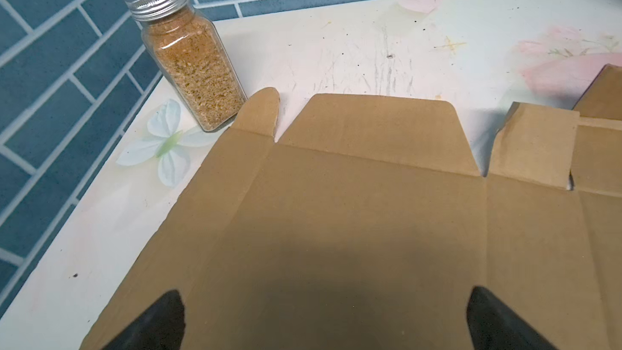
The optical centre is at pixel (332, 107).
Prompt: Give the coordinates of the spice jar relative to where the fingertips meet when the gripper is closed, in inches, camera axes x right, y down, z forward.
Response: (-4.2, -4.7, 4.8)

